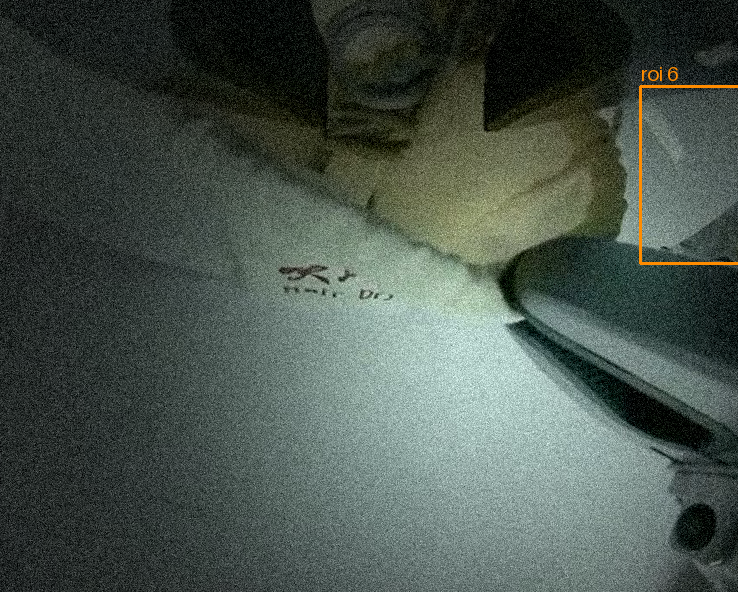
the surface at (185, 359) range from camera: 31.5 cm.
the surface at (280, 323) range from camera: 36.9 cm.
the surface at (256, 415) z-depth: 32.4 cm.
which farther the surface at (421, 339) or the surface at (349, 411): The surface at (421, 339).
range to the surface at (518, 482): 38.6 cm.
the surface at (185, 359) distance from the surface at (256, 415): 11.6 cm.
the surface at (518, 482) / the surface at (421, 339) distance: 32.8 cm.
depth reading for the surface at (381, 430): 36.3 cm.
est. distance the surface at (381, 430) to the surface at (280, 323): 20.9 cm.
